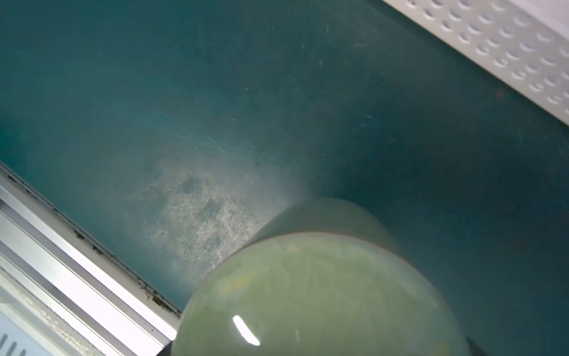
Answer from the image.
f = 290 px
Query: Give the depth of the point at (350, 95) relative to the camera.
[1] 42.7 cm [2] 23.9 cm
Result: [2]
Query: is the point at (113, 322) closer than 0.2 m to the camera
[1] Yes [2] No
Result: [2]
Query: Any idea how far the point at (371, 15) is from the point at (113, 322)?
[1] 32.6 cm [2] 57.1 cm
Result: [1]
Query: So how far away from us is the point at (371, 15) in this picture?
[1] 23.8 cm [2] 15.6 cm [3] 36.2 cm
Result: [1]
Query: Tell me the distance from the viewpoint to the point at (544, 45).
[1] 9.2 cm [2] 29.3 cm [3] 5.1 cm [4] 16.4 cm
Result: [4]
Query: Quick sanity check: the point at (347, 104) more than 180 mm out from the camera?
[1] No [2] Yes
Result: [2]
